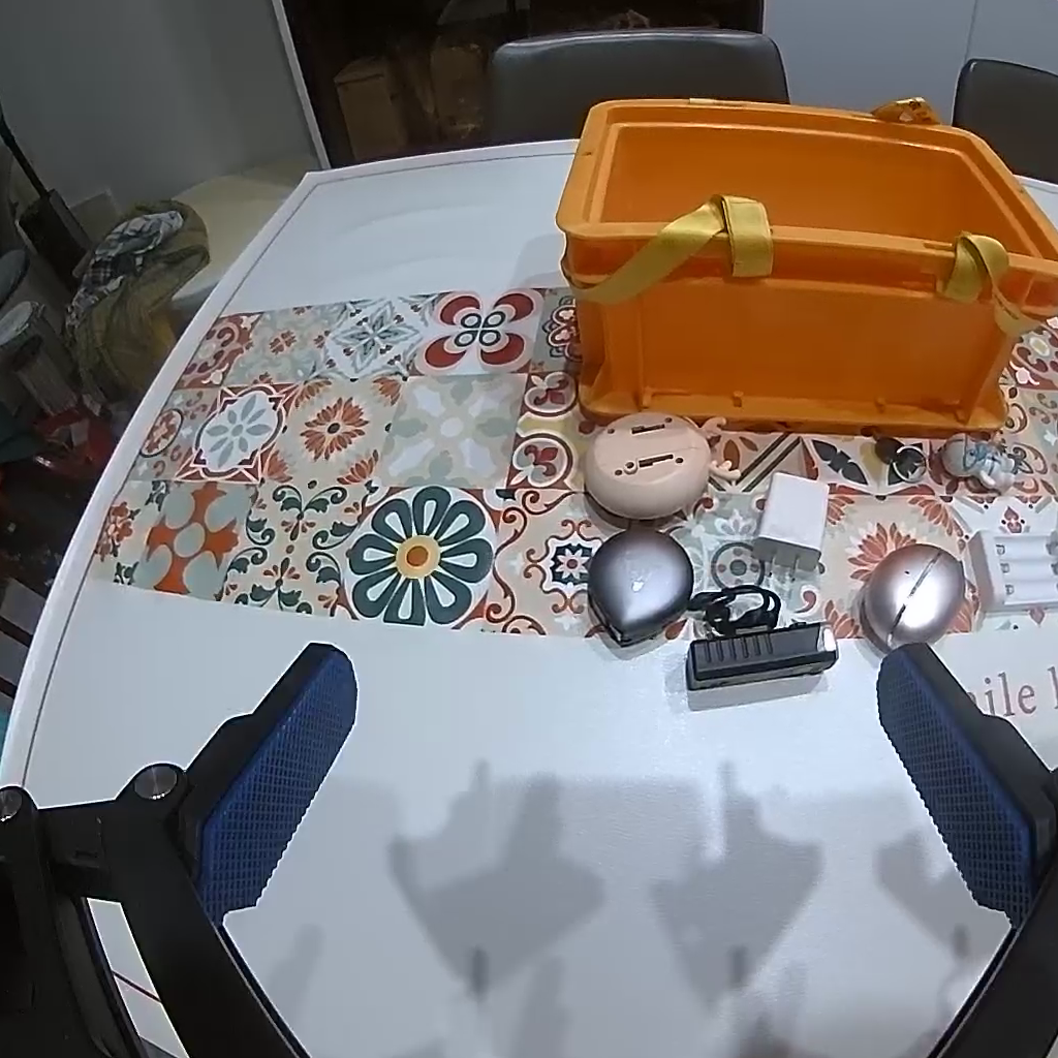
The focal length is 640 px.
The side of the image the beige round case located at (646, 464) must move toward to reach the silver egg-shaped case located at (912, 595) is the right.
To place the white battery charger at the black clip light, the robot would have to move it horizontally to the left in the image.
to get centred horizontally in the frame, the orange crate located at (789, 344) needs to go left.
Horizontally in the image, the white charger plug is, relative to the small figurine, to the left.
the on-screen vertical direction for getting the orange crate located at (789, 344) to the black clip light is down
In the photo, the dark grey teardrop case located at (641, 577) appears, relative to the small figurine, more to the left.
